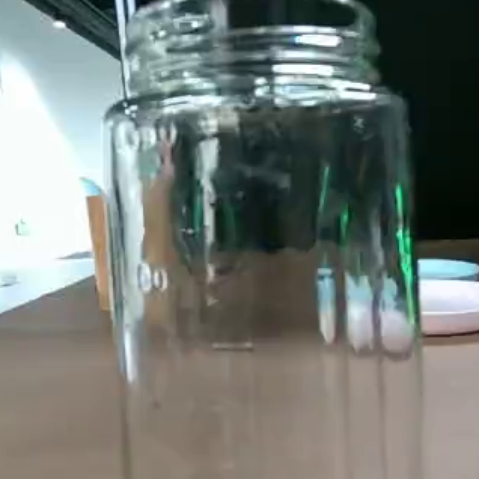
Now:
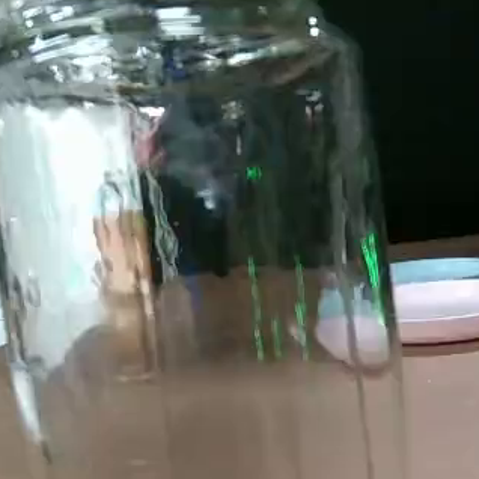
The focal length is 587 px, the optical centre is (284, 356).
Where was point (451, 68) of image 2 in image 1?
[447, 78]
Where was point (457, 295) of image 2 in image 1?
[442, 294]
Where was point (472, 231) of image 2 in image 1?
[455, 235]
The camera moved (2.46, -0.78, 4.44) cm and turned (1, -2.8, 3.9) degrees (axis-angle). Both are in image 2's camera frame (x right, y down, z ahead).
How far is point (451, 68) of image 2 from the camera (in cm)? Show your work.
In image 1: (447, 78)
Lens distortion: small
Corrected for the turn = (447, 78) rotated by (-1, 2.8, -3.9) degrees = (458, 75)
Shift in x = 458 - 451 = 7 px, too small to triangulate
Depth ~ 111.0 cm
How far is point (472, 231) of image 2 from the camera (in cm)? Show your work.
In image 1: (455, 235)
Lens distortion: small
Corrected for the turn = (455, 235) rotated by (-1, 2.8, -3.9) degrees = (477, 231)
Shift in x = 477 - 472 = 5 px, too small to triangulate
Depth ~ 119.7 cm
